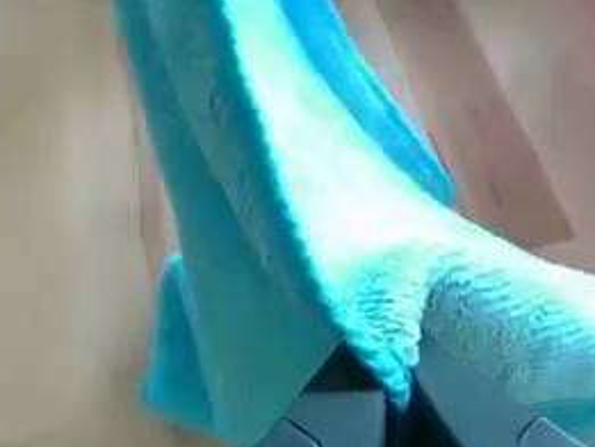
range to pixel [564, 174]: 33.7 cm
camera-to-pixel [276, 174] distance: 11.4 cm
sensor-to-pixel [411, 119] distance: 36.7 cm
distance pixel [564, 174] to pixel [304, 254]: 26.1 cm
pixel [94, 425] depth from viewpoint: 29.7 cm
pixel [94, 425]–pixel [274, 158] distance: 21.8 cm
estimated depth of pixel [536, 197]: 33.1 cm
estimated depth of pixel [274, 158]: 11.5 cm
